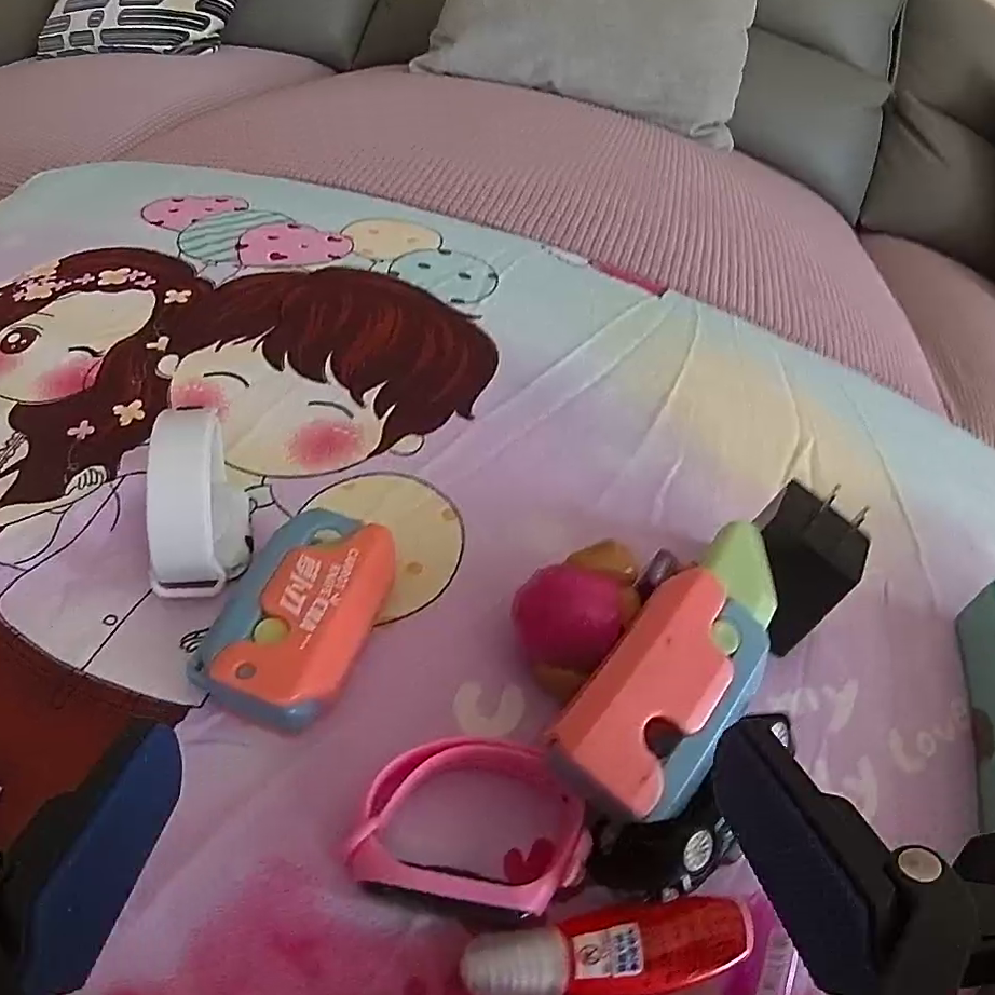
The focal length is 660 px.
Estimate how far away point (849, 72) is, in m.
0.651
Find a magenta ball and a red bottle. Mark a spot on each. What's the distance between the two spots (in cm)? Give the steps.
Magenta ball: pixel (568, 608), depth: about 18.3 cm
Red bottle: pixel (635, 949), depth: about 13.6 cm
Difference in the image plane: about 8.3 cm
Depth difference = 18.3 - 13.6 = 4.7 cm
Total distance = sqrt(difference in the image plane^2 + depth difference^2) = sqrt(8.3^2 + 4.7^2) = 9.5 cm
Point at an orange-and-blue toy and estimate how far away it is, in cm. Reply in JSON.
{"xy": [281, 646], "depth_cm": 17.4}
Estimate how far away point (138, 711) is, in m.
0.172
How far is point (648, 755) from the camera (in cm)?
15.2
